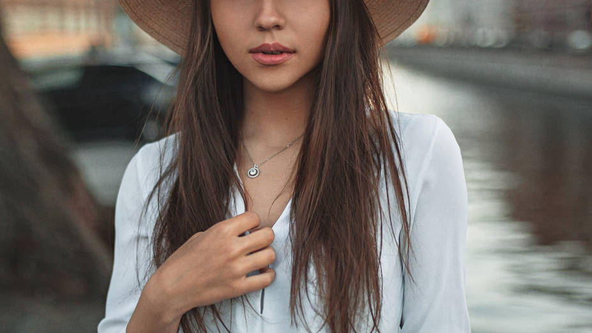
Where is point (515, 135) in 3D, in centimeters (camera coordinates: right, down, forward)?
(463, -66, 2066)

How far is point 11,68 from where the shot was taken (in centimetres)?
596

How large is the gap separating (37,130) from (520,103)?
27.1 metres

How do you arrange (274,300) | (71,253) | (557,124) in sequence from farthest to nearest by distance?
(557,124) → (71,253) → (274,300)

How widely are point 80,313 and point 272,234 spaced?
414cm

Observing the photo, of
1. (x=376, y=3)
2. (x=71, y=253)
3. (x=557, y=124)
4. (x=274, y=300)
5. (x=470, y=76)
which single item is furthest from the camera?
(x=470, y=76)

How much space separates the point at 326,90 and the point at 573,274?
6854mm

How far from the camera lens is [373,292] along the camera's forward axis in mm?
1531

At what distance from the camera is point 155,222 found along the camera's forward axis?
1.64m

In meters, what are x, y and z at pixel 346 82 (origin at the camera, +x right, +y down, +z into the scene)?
(0.08, -0.14, 1.60)

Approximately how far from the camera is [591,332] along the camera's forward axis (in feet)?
20.7

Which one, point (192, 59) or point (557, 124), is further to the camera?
point (557, 124)

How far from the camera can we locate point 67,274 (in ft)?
18.4

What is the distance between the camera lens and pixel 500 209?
1128 cm

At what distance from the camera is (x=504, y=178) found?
1405 centimetres

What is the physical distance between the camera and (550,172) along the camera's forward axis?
14689 mm

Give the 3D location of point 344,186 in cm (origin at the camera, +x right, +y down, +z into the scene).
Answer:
(8, 3, 154)

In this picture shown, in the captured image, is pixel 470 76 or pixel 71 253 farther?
pixel 470 76

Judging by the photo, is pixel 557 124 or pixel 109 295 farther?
pixel 557 124

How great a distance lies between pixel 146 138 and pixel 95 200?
8951 mm

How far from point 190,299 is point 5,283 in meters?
4.45

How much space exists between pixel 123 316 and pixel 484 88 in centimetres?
4103

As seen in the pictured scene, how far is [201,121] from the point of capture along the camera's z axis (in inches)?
65.4
